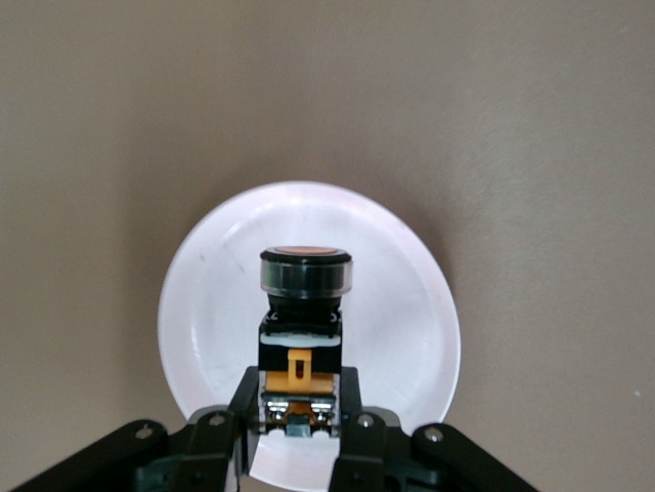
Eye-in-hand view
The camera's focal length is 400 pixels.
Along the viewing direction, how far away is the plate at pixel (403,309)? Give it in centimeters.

roughly 23.1 centimeters

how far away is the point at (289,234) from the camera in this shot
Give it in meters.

roughly 0.245 meters

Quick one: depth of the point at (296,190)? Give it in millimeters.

roughly 232 millimeters

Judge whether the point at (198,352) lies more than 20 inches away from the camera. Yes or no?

no

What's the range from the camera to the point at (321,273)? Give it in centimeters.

roughly 14.5 centimeters

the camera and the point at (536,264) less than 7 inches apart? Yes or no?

no

